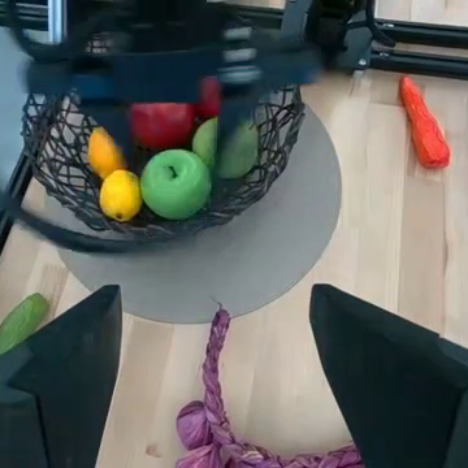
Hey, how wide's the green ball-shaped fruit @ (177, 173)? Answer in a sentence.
For the green ball-shaped fruit @ (177, 173), the width is 7.9 cm.
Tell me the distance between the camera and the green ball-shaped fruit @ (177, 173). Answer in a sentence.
The green ball-shaped fruit @ (177, 173) lies at roughly 45.9 cm from the camera.
